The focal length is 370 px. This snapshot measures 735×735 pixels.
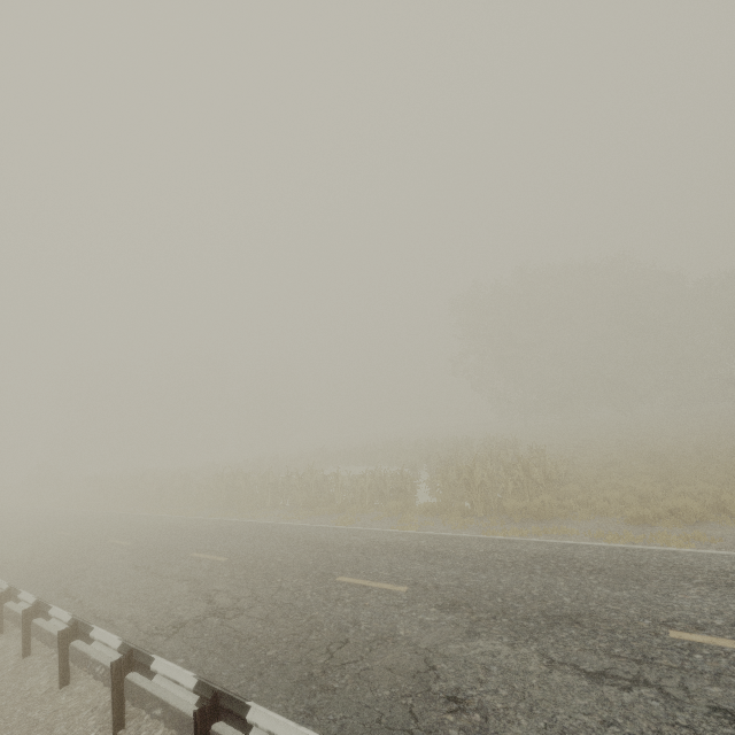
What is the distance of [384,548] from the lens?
9805mm

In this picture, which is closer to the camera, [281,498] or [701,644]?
[701,644]

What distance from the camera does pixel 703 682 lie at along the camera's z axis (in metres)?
4.14

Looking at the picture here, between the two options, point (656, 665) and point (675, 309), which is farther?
point (675, 309)

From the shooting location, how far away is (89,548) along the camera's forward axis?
1381 cm

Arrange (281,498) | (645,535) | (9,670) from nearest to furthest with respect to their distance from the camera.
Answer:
(9,670) → (645,535) → (281,498)

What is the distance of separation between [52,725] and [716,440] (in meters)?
26.8

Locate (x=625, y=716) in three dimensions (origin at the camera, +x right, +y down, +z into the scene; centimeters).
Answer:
(272, 368, 388)

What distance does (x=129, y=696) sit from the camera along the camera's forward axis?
18.1 feet

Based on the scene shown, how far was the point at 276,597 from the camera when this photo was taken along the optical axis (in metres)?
7.67

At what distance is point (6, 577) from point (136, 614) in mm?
7957

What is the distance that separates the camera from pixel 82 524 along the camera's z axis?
19.0 metres

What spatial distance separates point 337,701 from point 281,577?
14.4 feet

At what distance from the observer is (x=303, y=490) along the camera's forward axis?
57.1ft

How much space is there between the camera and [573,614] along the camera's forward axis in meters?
5.70

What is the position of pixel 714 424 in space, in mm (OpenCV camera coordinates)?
(22983, 3761, 24312)

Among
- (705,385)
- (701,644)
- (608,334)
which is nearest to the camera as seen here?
(701,644)

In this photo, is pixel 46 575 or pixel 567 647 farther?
pixel 46 575
